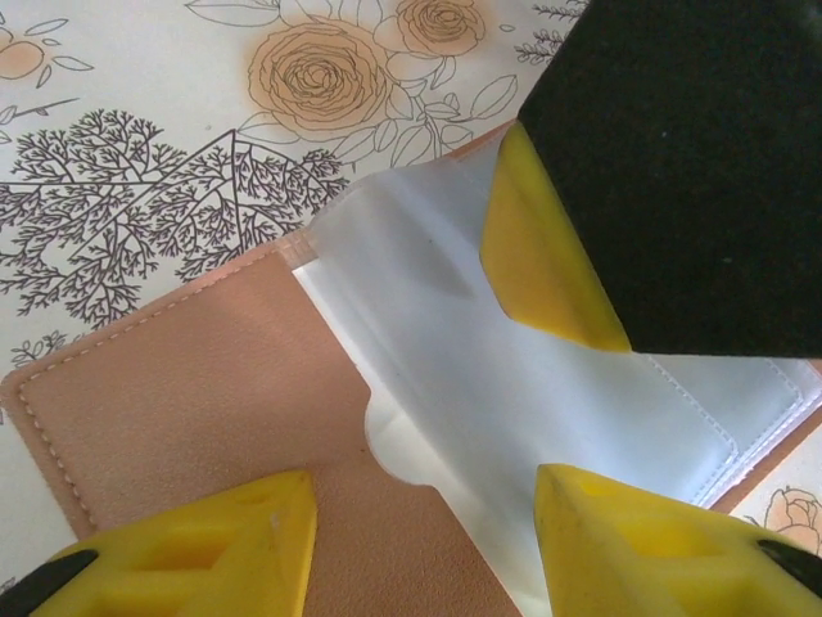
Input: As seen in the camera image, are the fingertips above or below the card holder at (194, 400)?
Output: Below.
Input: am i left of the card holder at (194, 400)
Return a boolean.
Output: false
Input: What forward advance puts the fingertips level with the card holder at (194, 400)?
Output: 1.1 cm.
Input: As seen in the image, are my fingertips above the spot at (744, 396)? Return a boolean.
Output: False.
